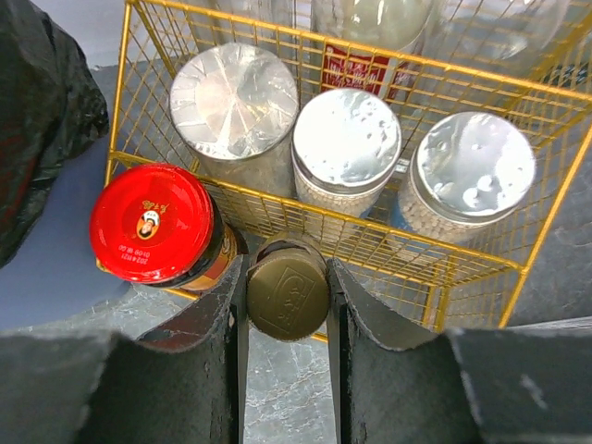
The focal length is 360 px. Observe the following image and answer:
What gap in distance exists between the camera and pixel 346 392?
10.3cm

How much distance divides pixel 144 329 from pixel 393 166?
0.287 m

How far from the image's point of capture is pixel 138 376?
45mm

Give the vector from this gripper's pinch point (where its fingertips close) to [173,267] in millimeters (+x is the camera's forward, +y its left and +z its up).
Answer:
(35, 59, -5)

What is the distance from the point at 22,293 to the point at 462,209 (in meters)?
0.255

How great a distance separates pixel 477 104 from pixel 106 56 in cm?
42.4

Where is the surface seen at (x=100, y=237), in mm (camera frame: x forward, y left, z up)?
(187, 101, -8)

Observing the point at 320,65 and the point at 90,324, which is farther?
the point at 90,324

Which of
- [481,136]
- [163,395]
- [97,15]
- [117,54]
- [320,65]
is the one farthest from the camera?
[117,54]

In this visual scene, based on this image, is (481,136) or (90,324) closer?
(481,136)

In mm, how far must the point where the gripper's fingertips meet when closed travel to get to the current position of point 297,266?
29

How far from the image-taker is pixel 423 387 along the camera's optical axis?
0.049 m

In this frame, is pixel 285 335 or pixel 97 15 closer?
pixel 285 335

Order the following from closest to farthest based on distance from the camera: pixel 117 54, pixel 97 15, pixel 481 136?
pixel 481 136 → pixel 97 15 → pixel 117 54

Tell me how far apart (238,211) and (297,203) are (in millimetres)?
71

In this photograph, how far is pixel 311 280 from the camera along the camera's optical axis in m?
0.121

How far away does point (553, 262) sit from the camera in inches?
13.70

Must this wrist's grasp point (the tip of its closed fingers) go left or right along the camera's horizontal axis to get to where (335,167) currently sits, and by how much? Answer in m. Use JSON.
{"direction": "right", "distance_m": 0.023}

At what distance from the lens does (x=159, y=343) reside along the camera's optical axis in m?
0.067

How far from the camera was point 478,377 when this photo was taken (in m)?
0.038

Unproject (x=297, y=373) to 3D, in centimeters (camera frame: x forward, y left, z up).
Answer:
(33.3, -0.3, -13.9)

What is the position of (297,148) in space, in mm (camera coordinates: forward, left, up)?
(186, -2, 38)

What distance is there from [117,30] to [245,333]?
438 mm

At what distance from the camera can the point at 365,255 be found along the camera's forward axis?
341 mm

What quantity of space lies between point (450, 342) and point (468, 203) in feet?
0.491

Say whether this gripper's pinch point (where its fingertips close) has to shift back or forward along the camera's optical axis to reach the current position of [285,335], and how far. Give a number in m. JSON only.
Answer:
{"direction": "back", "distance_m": 0.028}

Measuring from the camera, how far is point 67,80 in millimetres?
189
